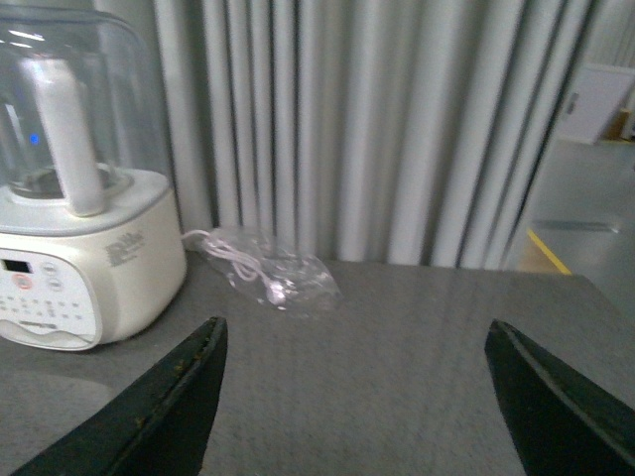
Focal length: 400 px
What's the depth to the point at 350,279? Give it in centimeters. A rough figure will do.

About 65 centimeters.

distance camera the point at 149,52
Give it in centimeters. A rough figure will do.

About 54 centimeters.

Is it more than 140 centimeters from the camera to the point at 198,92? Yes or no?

No.

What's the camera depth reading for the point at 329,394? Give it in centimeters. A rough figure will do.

About 44 centimeters.

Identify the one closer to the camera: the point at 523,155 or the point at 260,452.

The point at 260,452.

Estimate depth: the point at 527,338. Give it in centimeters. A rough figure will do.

About 9 centimeters.

